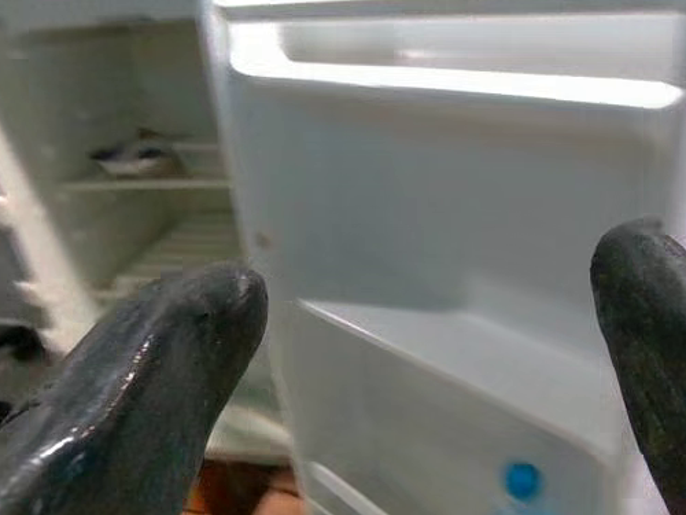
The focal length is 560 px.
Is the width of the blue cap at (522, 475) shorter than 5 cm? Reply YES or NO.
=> YES
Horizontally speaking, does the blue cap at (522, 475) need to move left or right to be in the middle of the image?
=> Left
